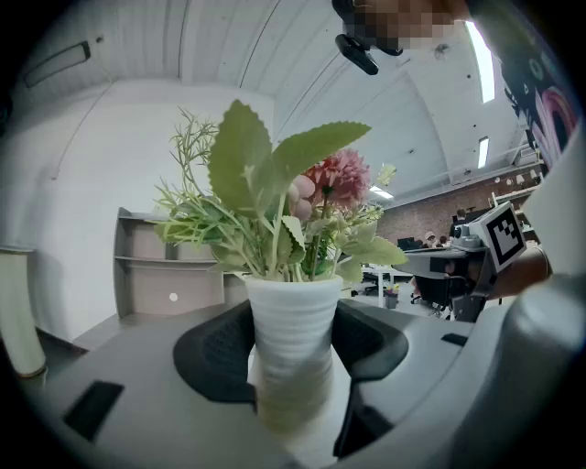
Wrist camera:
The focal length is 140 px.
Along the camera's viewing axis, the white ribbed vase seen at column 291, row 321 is 6.3 centimetres out.
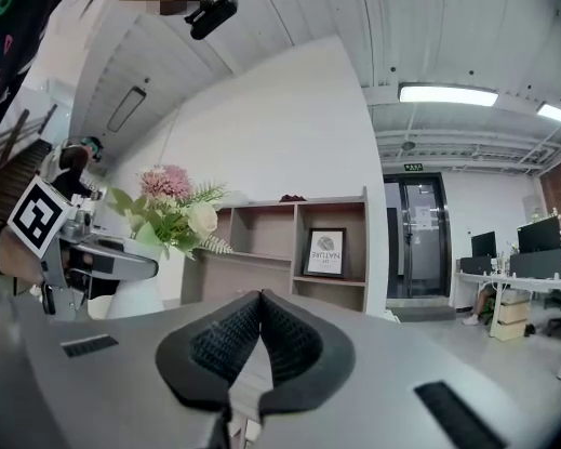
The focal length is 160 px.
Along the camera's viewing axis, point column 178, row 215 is 17.7 centimetres out.
